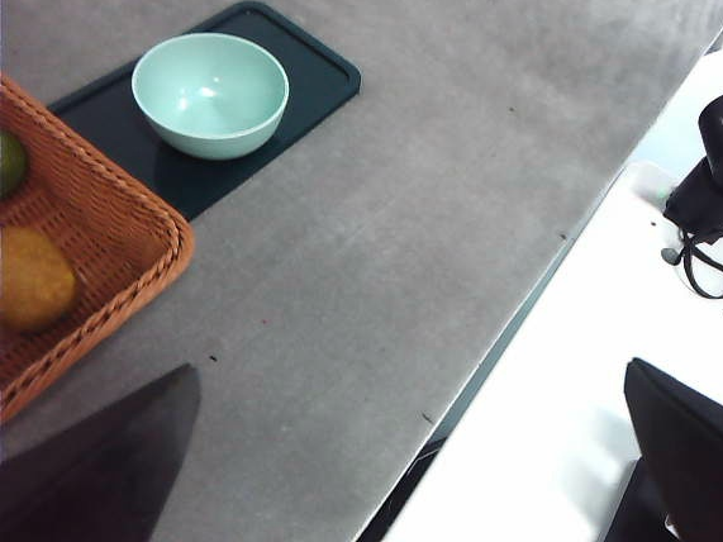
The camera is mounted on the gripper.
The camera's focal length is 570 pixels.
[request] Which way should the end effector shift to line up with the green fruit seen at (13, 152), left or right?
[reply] Confirmed: left.
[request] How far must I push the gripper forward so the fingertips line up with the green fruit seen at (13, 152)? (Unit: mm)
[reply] About 301 millimeters.
